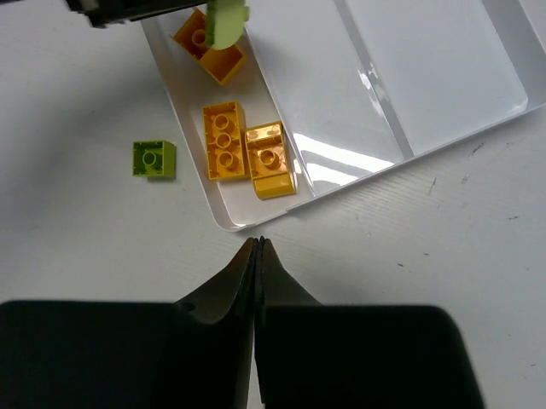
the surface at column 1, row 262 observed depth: 35.7 cm
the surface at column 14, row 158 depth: 35.5 cm
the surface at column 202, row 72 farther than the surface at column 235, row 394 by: 23.7 cm
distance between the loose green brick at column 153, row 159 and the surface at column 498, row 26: 30.7 cm
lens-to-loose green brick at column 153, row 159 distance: 31.1 cm
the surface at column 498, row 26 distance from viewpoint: 25.7 cm
